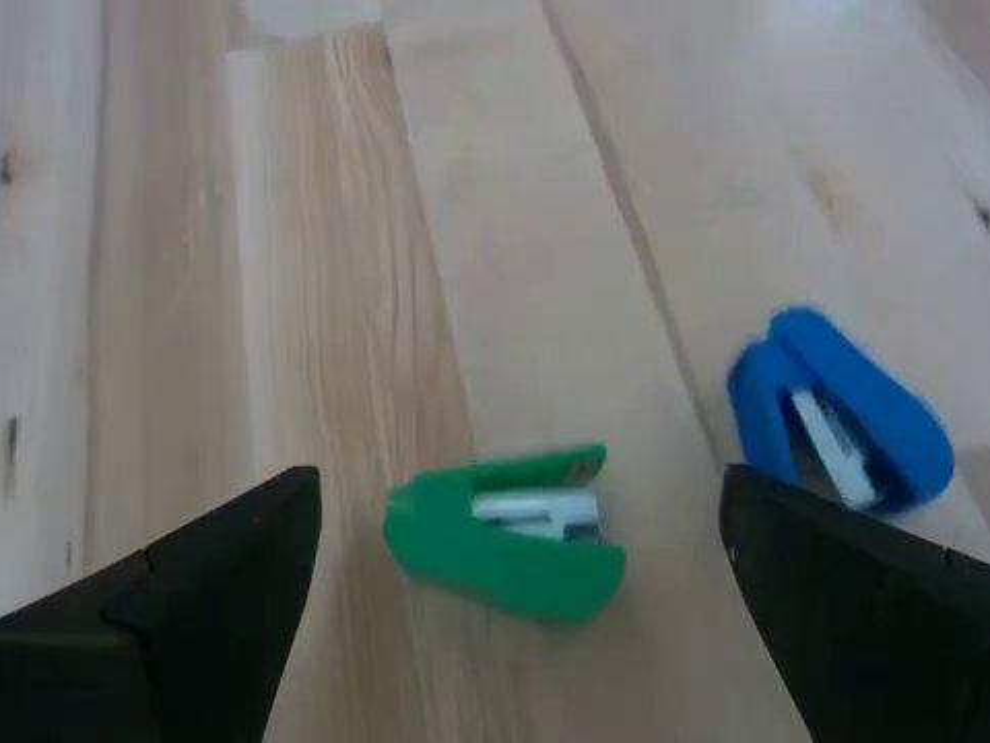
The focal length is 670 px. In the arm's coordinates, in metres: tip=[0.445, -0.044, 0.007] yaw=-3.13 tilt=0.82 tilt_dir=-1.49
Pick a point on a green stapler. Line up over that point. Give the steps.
Green stapler: at (506, 533)
Spot straight below the gripper: (526, 498)
Error right in the picture: about -0.003 m
Error up in the picture: about -0.006 m
Picture right, in the arm's axes = (cos(yaw), sin(yaw)) = (cos(-3.13), sin(-3.13)) = (-1.000, -0.012)
Picture up, in the arm's axes = (-sin(yaw), cos(yaw)) = (0.012, -1.000)
Move = error right * picture right + error up * picture up = -0.003 * (-1.000, -0.012) + (-0.006) * (0.012, -1.000) = (0.003, 0.006) m
Target = tip + move = (0.445, -0.044) + (0.003, 0.006) = (0.448, -0.038) m
Length of the move = sqrt(0.003^2 + 0.006^2) = 0.007 m
Already lined up (within 0.02 m)? 0.007 < 0.02, so yes
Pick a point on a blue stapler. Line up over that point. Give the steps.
Blue stapler: at (838, 413)
Spot straight below the gripper: (526, 498)
Error right in the picture: about 0.054 m
Error up in the picture: about 0.013 m
Picture right, in the arm's axes = (cos(yaw), sin(yaw)) = (cos(-3.13), sin(-3.13)) = (-1.000, -0.012)
Picture up, in the arm's axes = (-sin(yaw), cos(yaw)) = (0.012, -1.000)
Move = error right * picture right + error up * picture up = 0.054 * (-1.000, -0.012) + 0.013 * (0.012, -1.000) = (-0.054, -0.014) m
Target = tip + move = (0.445, -0.044) + (-0.054, -0.014) = (0.391, -0.058) m
Length of the move = sqrt((-0.054)^2 + (-0.014)^2) = 0.056 m
Already lined up (within 0.02 m)? 0.056 >= 0.02, so no
